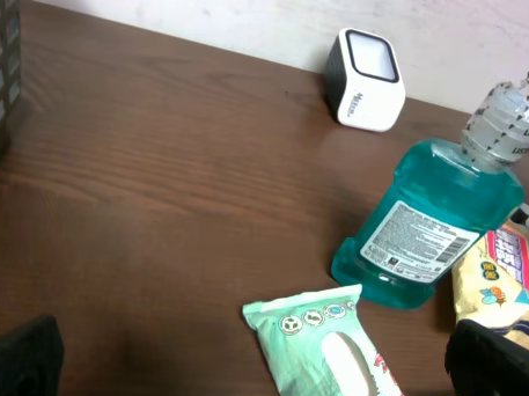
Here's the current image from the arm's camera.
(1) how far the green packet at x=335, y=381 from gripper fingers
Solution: roughly 12.9 cm
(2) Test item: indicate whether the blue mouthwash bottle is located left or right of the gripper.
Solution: right
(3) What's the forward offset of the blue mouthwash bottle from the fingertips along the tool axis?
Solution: roughly 13.2 cm
